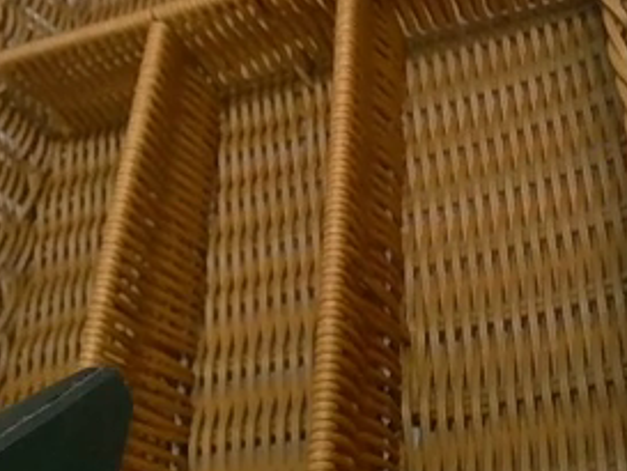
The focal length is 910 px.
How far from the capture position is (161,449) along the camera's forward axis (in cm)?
31.3

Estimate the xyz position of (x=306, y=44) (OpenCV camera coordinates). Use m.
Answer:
(-0.002, -0.078, 0.377)

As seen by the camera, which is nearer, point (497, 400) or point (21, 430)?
point (21, 430)

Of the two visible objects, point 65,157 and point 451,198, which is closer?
point 451,198

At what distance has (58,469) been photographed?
0.12m

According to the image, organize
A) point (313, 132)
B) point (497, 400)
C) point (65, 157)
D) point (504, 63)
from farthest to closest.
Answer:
point (65, 157)
point (313, 132)
point (504, 63)
point (497, 400)

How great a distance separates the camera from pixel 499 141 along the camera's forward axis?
0.33m

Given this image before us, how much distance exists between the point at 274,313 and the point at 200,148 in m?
0.08

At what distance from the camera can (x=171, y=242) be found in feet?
1.13

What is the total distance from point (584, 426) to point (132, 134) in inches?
7.51

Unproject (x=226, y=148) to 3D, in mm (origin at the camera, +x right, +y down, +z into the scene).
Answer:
(-36, -37, 393)

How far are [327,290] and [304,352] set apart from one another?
65 mm

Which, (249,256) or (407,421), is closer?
(407,421)

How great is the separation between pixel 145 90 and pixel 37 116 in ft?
0.32

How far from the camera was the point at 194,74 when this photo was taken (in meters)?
0.38

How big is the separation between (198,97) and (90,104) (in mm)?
62

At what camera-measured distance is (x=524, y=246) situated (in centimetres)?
30.4

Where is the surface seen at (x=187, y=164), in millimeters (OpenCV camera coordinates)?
(-49, -28, 366)

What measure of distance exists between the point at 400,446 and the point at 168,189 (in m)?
0.14

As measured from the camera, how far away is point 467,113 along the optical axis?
34.5 centimetres

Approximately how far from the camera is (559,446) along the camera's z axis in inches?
10.40

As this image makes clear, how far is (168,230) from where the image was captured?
1.134ft

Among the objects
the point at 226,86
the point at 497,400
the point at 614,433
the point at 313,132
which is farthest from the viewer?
the point at 226,86
